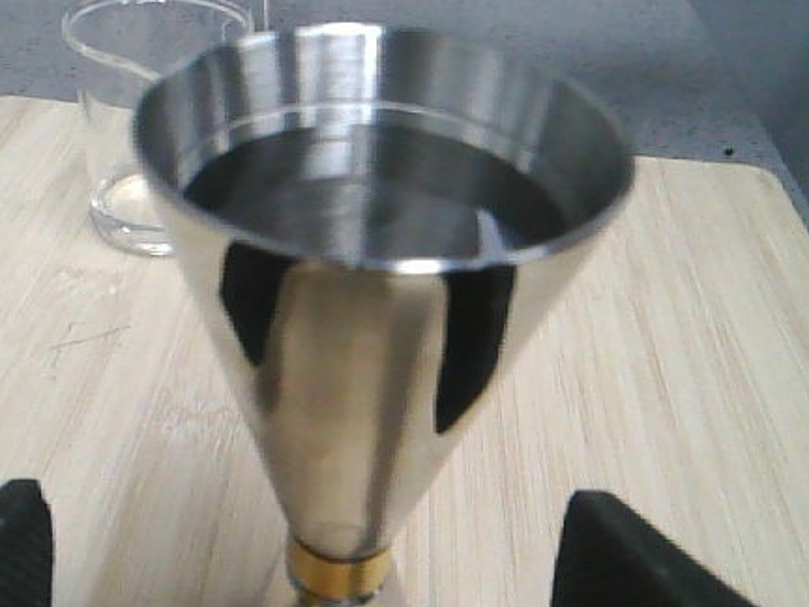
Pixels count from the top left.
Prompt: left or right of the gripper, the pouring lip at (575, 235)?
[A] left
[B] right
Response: [B] right

